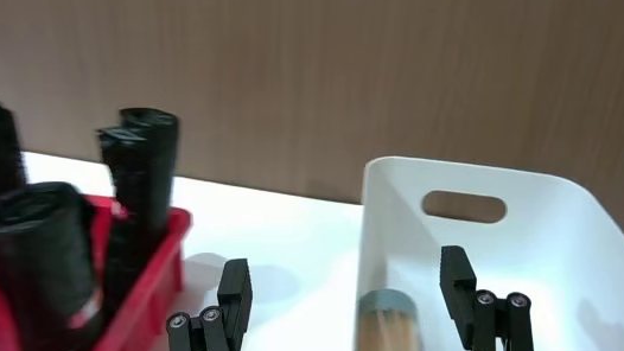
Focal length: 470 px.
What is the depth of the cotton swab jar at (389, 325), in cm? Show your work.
Physical span ≈ 4.5 cm
Edge pixels: (357, 323), (418, 327)
Span in pixels = √((418 - 357)² + (327 - 323)²) = 61 px
Depth = focal length × physical span / span in pixels = 470 × 4.5 / 61 = 34.7 cm
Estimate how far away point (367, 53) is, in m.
0.480
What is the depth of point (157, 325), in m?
0.355
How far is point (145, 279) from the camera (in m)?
0.323
